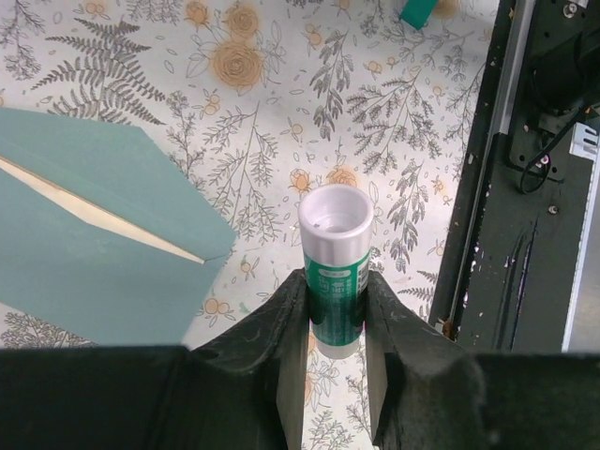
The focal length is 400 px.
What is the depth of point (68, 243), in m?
0.318
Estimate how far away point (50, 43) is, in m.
0.325
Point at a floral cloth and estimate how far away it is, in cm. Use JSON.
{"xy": [292, 96], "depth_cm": 36.9}
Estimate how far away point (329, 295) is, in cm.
12.1
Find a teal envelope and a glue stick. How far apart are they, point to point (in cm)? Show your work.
Teal envelope: pixel (116, 290), depth ≈ 32.4 cm
Glue stick: pixel (337, 208), depth ≈ 10.9 cm
Offset in the image plane ≈ 19.0 cm
Depth offset = 32.4 − 10.9 = 21.5 cm
Straight-line distance = √(offset in the image plane² + depth offset²) = √(19.0² + 21.5²) = 28.7 cm
